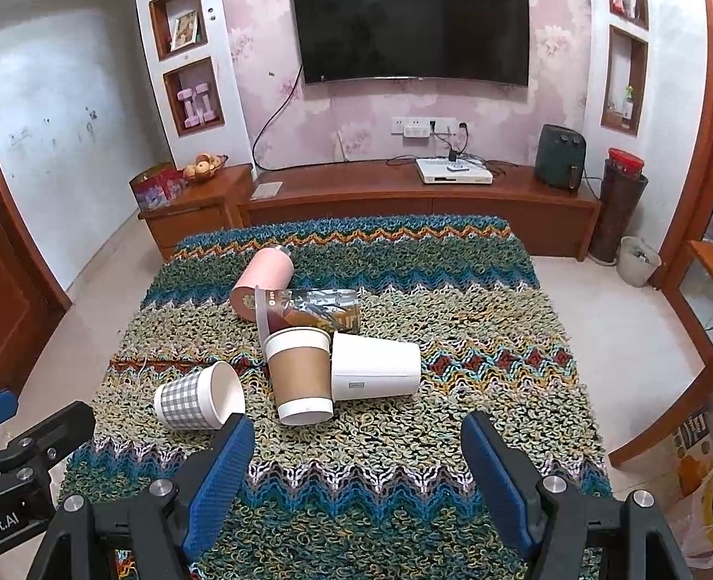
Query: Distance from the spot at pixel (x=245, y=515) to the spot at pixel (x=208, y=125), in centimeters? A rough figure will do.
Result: 173 centimeters.
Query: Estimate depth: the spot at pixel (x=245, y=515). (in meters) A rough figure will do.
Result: 0.25 meters.
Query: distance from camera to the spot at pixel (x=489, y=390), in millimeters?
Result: 331 millimeters.
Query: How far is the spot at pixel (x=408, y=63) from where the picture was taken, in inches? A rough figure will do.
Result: 51 inches.
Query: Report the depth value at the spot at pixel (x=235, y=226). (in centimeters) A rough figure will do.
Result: 140 centimeters.
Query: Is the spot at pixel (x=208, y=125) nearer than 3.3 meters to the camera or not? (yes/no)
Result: Yes.
